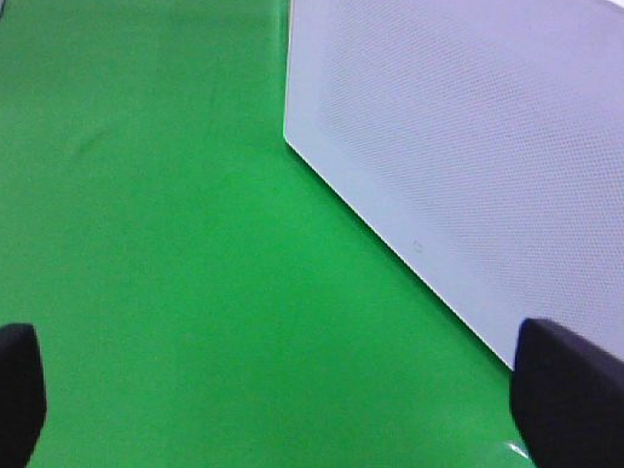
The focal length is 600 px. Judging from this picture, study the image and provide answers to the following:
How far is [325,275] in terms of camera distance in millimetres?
436

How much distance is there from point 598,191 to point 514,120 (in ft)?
0.174

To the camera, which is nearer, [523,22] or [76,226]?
[523,22]

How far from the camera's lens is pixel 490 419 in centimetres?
37.3

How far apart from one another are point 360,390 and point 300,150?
8.35 inches

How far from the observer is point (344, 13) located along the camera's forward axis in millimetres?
394

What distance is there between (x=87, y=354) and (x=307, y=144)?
0.234m

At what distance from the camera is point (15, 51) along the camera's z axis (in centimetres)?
60.6

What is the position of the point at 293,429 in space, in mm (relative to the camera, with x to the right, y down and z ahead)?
(-11, 116, 361)

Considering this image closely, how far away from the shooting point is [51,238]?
1.459 feet

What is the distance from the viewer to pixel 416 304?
1.391ft

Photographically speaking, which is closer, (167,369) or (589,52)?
(589,52)

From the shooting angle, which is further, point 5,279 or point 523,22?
point 5,279

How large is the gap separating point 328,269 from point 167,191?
0.150 metres

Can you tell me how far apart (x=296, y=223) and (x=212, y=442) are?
17.9cm

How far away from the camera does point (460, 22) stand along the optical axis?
0.312 m

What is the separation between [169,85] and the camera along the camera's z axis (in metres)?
0.578

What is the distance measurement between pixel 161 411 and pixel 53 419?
0.063 metres

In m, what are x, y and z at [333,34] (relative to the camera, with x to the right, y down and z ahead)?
(0.015, -0.138, 0.408)

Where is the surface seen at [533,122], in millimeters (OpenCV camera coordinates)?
(110, -55, 301)

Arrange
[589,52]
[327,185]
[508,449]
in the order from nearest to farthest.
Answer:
[589,52] → [508,449] → [327,185]

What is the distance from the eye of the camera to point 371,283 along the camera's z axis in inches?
17.04

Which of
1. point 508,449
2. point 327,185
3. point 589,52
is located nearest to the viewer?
point 589,52
